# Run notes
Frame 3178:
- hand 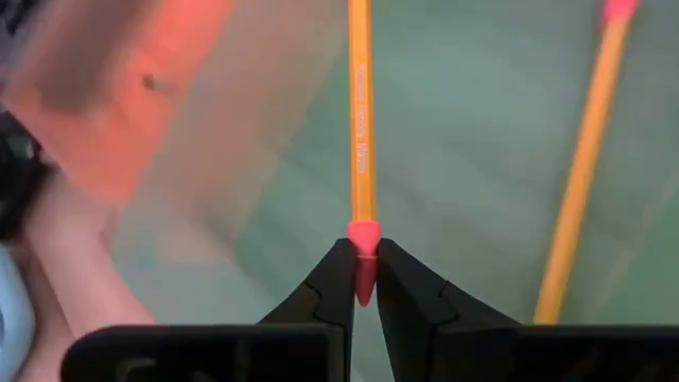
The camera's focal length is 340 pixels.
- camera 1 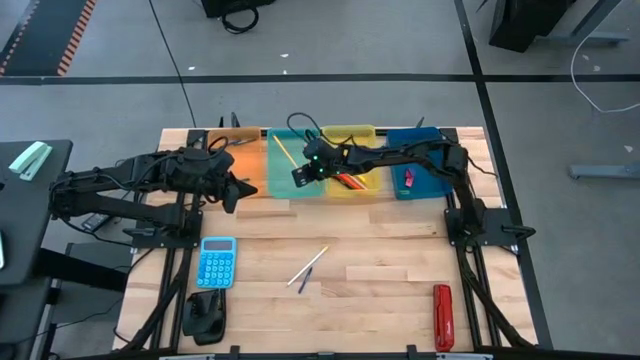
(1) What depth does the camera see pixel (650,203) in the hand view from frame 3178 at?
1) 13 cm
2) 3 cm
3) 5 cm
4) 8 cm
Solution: 1)
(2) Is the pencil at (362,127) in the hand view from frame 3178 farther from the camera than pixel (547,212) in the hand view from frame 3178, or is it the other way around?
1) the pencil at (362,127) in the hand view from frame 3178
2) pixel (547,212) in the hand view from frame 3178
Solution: 2)
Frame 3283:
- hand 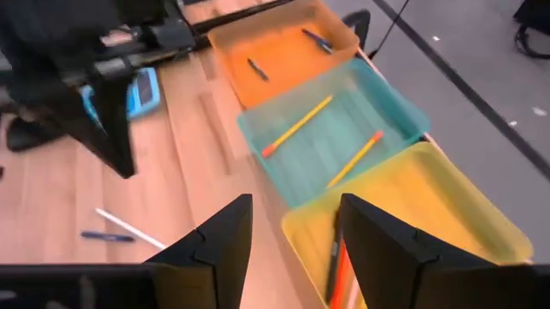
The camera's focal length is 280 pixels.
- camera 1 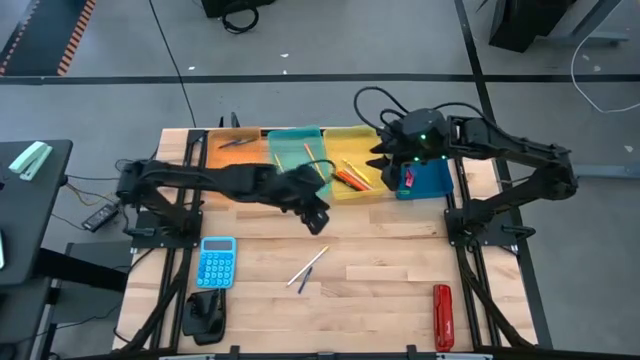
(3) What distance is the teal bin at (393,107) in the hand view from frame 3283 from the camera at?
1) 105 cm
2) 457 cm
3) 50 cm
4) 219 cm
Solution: 3)
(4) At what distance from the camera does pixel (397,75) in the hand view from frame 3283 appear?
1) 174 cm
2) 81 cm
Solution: 1)
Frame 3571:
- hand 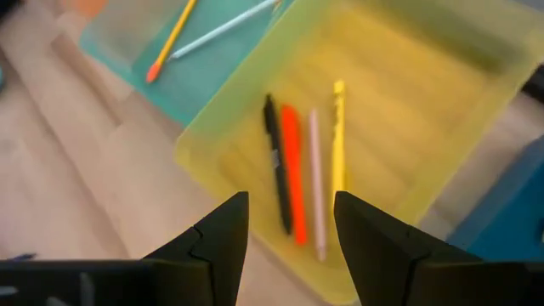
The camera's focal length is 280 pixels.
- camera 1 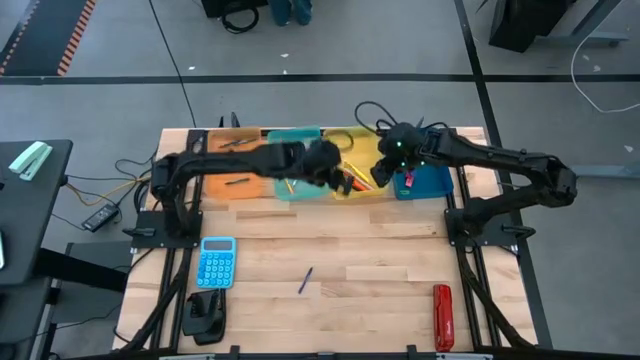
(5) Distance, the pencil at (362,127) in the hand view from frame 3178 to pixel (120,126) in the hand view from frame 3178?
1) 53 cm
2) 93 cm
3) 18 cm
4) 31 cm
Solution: 4)
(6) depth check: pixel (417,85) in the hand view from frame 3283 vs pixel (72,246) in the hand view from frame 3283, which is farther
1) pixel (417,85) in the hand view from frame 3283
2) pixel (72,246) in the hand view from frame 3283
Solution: 1)
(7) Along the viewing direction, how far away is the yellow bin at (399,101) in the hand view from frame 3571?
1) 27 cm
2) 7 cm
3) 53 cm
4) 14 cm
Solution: 1)
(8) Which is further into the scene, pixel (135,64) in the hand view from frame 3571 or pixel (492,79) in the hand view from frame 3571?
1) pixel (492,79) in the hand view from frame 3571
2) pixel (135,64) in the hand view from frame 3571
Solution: 2)
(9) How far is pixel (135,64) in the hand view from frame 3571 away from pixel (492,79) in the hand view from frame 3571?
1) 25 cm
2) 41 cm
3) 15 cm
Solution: 2)
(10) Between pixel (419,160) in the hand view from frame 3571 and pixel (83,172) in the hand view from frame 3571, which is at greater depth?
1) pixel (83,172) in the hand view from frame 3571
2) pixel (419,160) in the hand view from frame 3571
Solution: 1)
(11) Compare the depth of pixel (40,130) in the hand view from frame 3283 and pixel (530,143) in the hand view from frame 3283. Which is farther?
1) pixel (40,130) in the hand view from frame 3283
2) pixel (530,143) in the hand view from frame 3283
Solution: 2)
